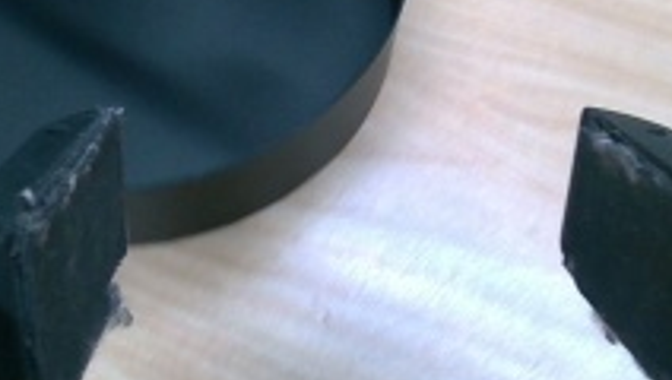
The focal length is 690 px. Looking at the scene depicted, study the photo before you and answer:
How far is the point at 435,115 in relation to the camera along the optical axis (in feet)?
0.624

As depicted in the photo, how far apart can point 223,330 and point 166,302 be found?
15mm

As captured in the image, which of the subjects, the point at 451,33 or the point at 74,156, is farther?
the point at 451,33

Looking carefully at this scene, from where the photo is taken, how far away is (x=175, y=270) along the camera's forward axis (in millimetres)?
165

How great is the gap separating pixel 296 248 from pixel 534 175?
0.066m

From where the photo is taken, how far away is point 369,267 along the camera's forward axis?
169 millimetres

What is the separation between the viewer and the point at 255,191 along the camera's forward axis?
0.527 ft

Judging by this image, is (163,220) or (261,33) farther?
(261,33)

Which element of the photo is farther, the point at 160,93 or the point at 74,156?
the point at 160,93

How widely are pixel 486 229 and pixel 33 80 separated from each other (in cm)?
12.8

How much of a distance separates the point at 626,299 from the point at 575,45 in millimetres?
131

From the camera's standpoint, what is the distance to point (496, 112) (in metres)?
0.192

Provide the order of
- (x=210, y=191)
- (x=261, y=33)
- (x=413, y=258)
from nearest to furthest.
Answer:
(x=210, y=191)
(x=413, y=258)
(x=261, y=33)

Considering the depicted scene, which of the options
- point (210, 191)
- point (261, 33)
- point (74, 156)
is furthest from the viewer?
point (261, 33)

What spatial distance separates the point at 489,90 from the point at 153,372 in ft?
0.380

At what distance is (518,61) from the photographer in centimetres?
20.1

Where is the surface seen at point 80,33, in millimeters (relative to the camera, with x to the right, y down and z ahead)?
(-74, -45, 192)

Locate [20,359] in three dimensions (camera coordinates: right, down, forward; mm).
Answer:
(-32, 17, 69)

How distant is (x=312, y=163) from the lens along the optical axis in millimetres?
170

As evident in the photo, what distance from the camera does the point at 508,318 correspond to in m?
0.167

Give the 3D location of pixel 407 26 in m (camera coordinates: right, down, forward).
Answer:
(0.021, -0.049, 0.204)

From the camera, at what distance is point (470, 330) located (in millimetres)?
165
